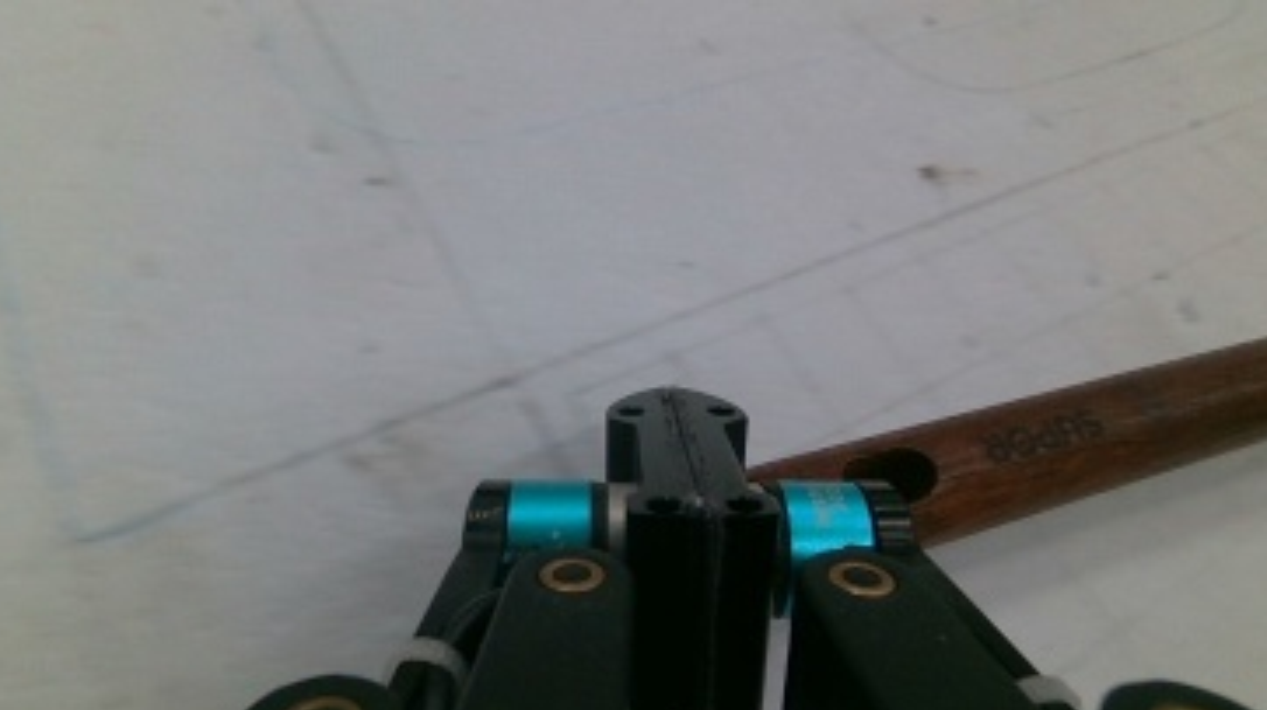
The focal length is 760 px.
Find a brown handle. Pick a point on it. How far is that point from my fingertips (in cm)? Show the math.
Where the fingertips would meet: pixel (664, 461), depth: about 11.2 cm
Brown handle: pixel (1013, 459), depth: about 9.8 cm
Ahead = object depth - fingertip depth = 9.8 - 11.2 = -1.4 cm
Right of the fingertips: about 4.4 cm
Down from the fingertips: about -0.1 cm
Straight-line distance = sqrt(ahead^2 + right^2 + down^2) = sqrt((-1.4)^2 + 4.4^2 + (-0.1)^2) = 4.6 cm
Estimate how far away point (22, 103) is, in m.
0.132
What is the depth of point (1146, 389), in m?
0.108
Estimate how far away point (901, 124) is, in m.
0.169
